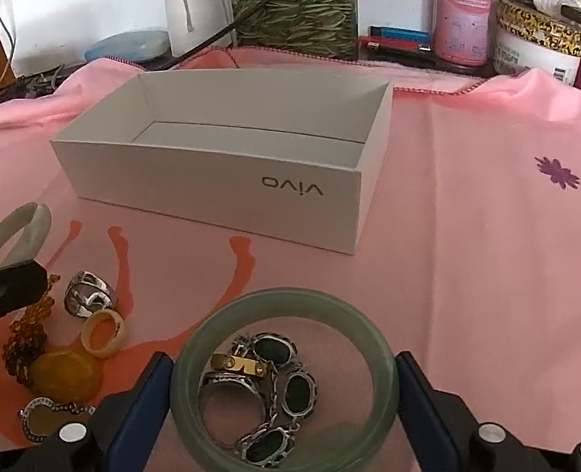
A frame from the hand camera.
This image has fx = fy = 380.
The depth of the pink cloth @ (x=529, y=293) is 5.6 in.
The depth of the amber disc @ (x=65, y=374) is 4.8 in.
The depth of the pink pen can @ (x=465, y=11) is 11.5 in.
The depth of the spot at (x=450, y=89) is 10.2 in.
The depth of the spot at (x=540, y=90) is 9.8 in.
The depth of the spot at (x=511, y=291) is 5.7 in.
